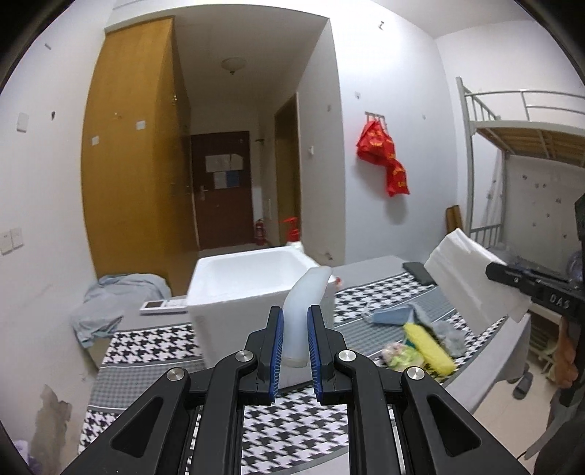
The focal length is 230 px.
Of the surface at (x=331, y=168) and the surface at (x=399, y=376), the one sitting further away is the surface at (x=331, y=168).
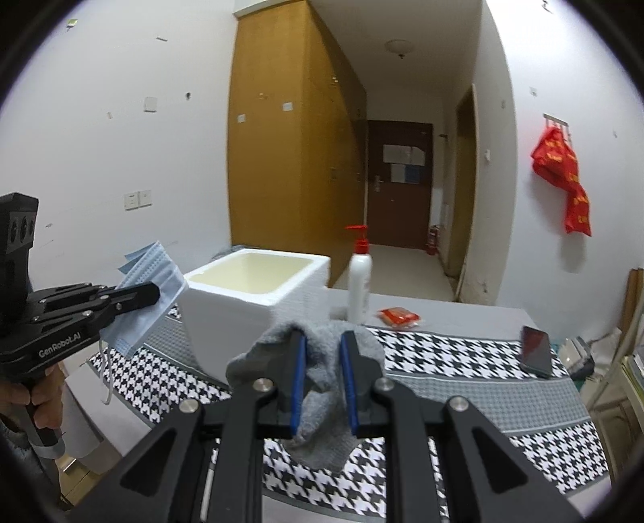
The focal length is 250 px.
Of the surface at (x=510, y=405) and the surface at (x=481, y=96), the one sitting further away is the surface at (x=481, y=96).
